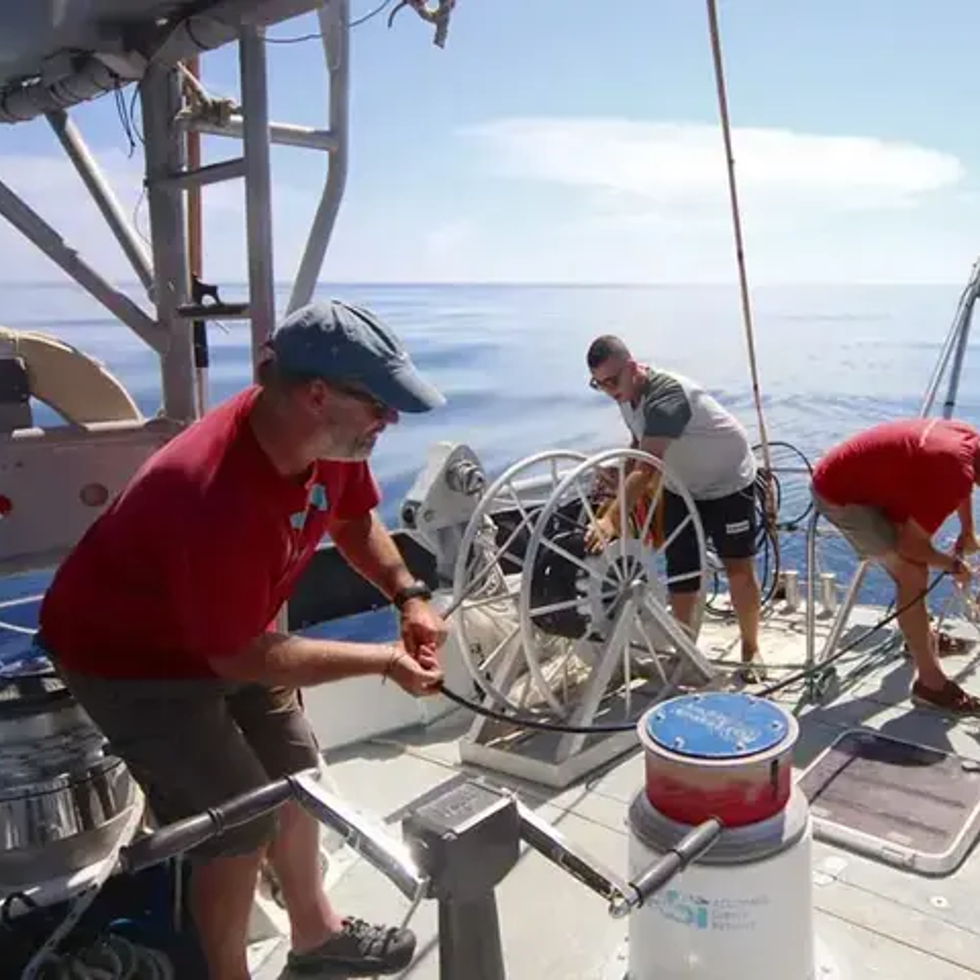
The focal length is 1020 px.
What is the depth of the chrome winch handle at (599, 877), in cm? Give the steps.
Edges: (517, 813), (721, 832)
True size ≈ 24.4 cm
Size in the image = √((721 - 517)² + (832 - 813)²) = 205 px
Distance from the camera = focal length × true size / size in the image = 1020 × 24.4 / 205 = 121.4 cm
